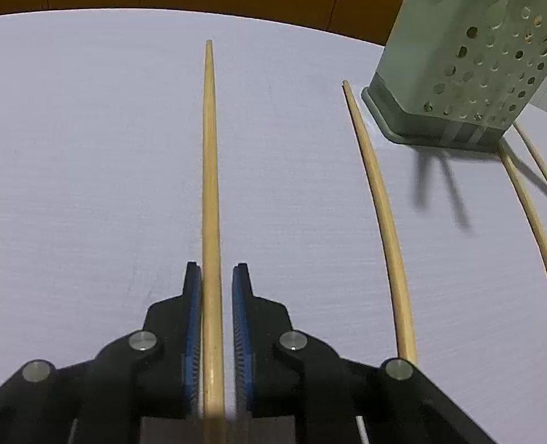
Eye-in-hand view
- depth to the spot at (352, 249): 6 in
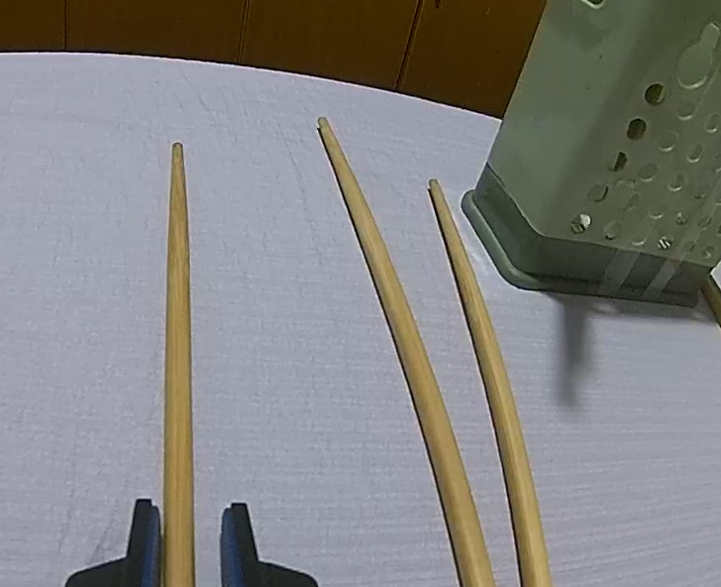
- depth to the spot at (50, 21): 43 in
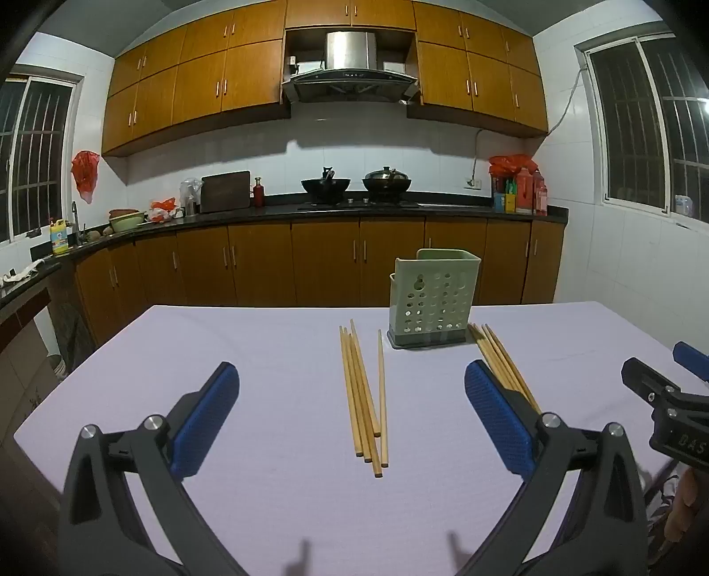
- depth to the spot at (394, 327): 17 in
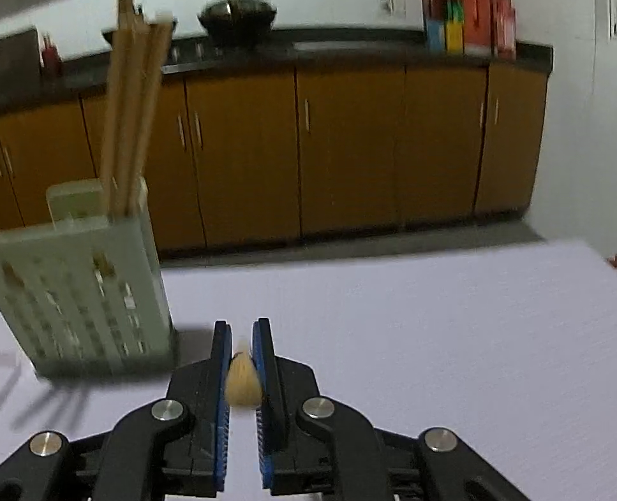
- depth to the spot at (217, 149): 53 in
